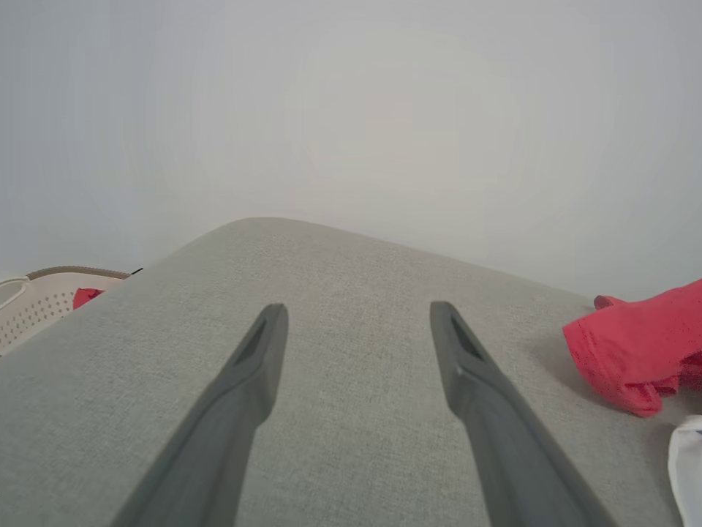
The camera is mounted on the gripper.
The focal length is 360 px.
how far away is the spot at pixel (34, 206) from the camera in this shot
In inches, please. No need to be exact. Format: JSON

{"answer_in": 25}

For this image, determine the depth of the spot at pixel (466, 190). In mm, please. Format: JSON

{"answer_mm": 584}

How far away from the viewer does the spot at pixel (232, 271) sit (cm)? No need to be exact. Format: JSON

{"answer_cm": 37}

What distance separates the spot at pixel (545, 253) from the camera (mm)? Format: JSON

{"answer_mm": 606}

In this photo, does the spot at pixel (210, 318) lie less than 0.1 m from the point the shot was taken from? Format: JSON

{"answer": false}

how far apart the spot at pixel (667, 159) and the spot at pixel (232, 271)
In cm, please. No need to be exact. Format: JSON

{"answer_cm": 62}

